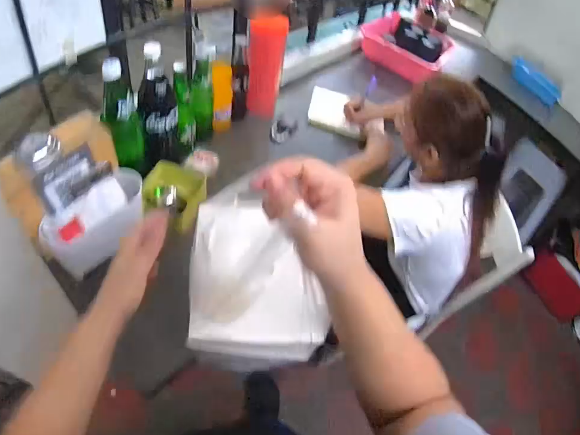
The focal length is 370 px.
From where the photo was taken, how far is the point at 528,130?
1.473m

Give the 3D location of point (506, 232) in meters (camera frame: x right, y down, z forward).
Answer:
(0.661, 0.040, 0.969)

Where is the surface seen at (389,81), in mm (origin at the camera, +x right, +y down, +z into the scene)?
(398, -511, 1309)

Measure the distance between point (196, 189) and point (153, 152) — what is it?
110 millimetres

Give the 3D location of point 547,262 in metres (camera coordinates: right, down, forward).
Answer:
(1.404, 0.224, 1.602)

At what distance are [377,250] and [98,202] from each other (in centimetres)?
63.7

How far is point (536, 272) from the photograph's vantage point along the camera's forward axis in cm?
165.4

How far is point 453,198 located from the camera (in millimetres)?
725

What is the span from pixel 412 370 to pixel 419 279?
0.522m

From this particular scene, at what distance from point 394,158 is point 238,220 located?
2.178 feet

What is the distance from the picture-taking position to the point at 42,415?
0.845ft

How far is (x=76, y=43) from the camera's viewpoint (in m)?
0.534

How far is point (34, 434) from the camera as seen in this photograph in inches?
9.73

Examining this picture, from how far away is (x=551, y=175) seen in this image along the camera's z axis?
150.8cm

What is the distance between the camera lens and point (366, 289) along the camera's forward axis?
30.9cm

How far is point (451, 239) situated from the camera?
0.743 metres
